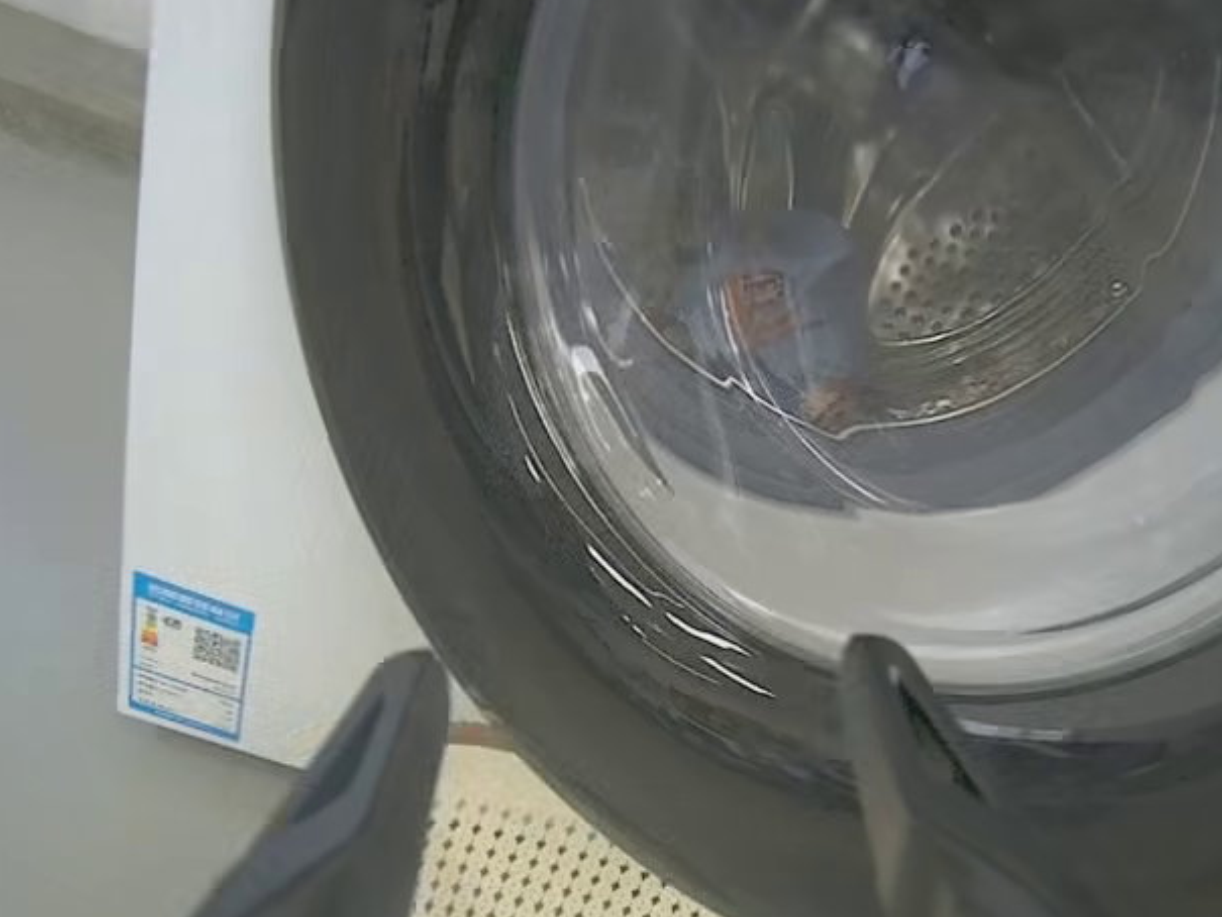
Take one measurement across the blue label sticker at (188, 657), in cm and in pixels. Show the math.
True size ≈ 6.6 cm
Endpoints: (130, 649), (248, 666)
Size in pixels = sqrt((248 - 130)^2 + (666 - 649)^2) = 119 px
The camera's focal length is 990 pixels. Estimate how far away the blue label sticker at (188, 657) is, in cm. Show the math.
Depth = focal length * true size / size in pixels = 990 * 6.6 / 119 = 54.9 cm
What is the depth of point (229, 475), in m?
0.465
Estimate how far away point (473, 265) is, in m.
0.387
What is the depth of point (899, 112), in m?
0.384
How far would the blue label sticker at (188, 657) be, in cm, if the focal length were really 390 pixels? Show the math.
Depth = focal length * true size / size in pixels = 390 * 6.6 / 119 = 21.6 cm
